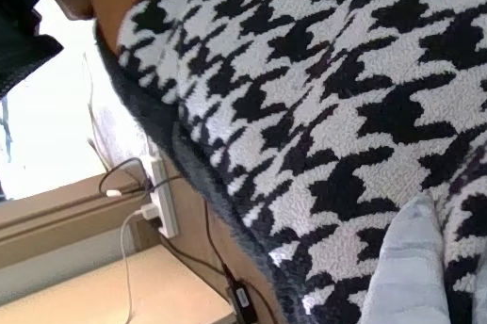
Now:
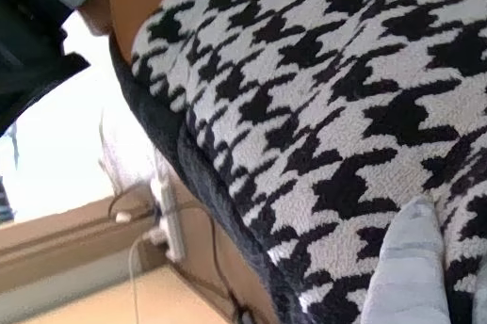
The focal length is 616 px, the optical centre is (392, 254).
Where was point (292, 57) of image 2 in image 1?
moved
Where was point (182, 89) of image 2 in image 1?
moved
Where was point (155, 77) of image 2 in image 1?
moved
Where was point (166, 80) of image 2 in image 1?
moved
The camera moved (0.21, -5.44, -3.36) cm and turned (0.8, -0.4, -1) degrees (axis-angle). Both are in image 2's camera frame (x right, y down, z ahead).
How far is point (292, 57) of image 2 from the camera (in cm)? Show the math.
In image 1: it moved, so can't triangulate
Depth by eye ≈ 19.0 cm
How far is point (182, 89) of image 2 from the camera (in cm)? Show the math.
In image 1: it moved, so can't triangulate
Depth by eye ≈ 21.2 cm
